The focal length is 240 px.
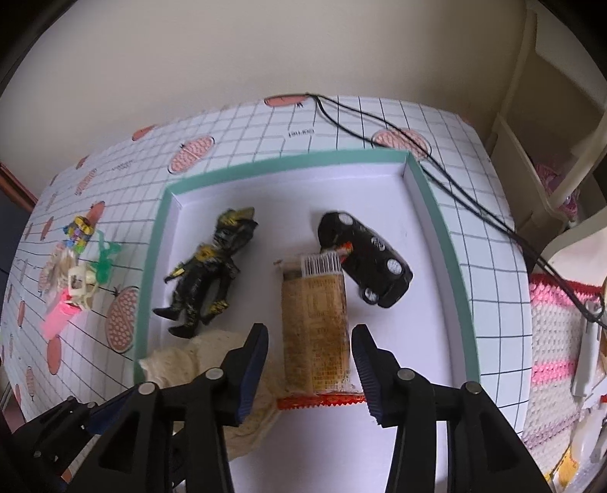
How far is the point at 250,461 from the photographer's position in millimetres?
110

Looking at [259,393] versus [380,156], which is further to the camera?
[380,156]

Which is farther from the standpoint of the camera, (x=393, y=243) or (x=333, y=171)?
(x=333, y=171)

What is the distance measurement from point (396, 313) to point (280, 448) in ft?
0.409

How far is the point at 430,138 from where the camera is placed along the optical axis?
233 mm

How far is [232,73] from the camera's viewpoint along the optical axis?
0.312 metres

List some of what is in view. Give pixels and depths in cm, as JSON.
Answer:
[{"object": "snack packet", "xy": [315, 327], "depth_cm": 12.6}, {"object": "black toy car", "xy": [365, 262], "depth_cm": 13.9}]

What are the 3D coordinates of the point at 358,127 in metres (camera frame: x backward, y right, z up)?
(-0.250, 0.064, 0.143)

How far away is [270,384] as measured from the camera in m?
0.121

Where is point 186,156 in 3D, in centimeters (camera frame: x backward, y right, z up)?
(-27.0, -15.4, 12.3)

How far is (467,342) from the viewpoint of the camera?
11.3 cm

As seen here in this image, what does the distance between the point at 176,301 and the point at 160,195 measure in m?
0.157

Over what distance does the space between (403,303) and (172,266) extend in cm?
19.3

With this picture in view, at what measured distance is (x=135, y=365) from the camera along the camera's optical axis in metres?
0.123

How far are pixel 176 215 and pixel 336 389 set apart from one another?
0.685ft

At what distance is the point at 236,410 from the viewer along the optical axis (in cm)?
5.9

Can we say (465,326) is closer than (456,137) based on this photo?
Yes

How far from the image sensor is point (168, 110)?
1.215ft
